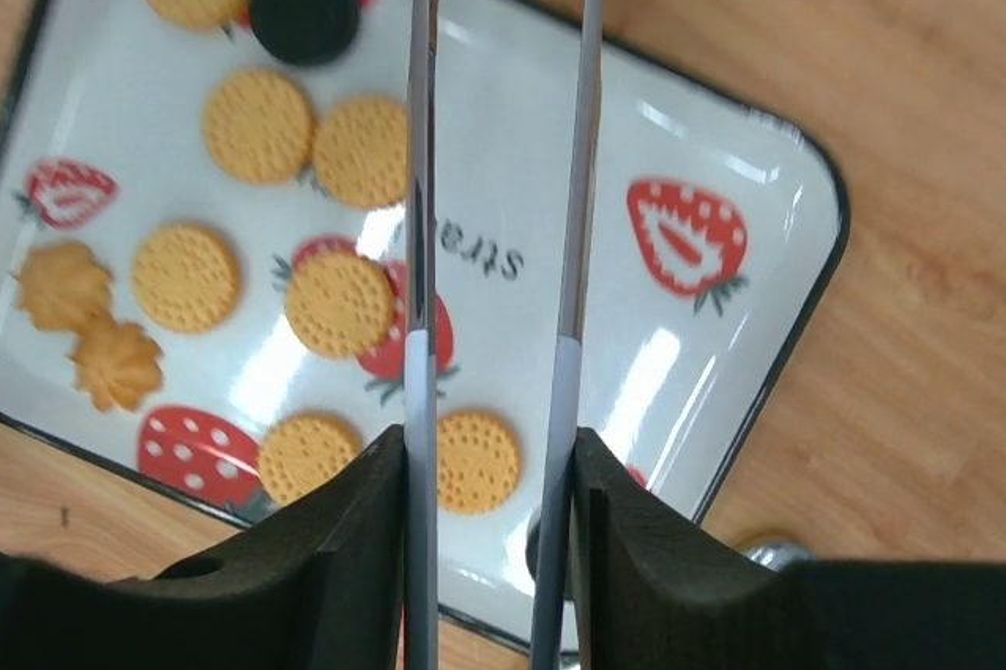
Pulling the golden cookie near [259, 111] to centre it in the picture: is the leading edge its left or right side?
Right

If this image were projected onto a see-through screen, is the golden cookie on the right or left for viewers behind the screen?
Right

